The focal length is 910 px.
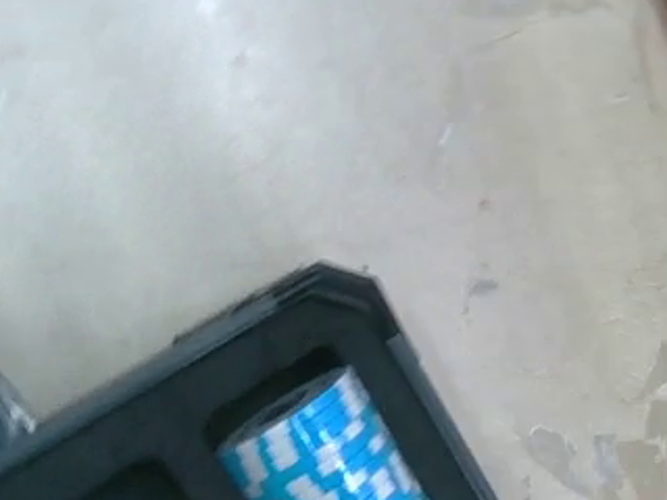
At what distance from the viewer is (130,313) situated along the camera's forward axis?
0.902ft

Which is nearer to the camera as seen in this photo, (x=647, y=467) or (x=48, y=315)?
(x=48, y=315)

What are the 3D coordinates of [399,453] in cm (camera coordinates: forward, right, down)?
(23.8, 1.8, 5.4)

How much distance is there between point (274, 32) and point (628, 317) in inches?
6.27

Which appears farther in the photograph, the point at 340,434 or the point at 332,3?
the point at 332,3

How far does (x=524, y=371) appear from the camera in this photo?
0.307 metres

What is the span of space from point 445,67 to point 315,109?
5.0 centimetres

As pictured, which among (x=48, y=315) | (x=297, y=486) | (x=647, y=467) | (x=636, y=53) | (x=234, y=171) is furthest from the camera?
(x=636, y=53)

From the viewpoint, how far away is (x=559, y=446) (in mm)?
307

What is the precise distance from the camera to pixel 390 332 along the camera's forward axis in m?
0.240

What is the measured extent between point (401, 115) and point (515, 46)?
53 millimetres

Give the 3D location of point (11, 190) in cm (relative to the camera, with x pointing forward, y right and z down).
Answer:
(27.1, -8.9, -1.6)

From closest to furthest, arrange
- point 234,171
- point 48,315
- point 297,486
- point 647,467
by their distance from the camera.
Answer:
1. point 297,486
2. point 48,315
3. point 234,171
4. point 647,467

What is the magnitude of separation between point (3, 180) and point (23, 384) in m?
0.058

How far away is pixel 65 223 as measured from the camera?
0.897 ft

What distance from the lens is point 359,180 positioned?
300mm

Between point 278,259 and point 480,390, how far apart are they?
0.081 meters

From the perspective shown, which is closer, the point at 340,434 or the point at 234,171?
the point at 340,434

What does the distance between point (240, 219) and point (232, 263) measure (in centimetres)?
1.4

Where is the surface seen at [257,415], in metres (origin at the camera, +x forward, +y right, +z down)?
(0.233, -0.019, 0.042)

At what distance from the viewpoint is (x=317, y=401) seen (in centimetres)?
21.6

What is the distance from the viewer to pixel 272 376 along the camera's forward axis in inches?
9.32

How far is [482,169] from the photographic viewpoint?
12.31 inches
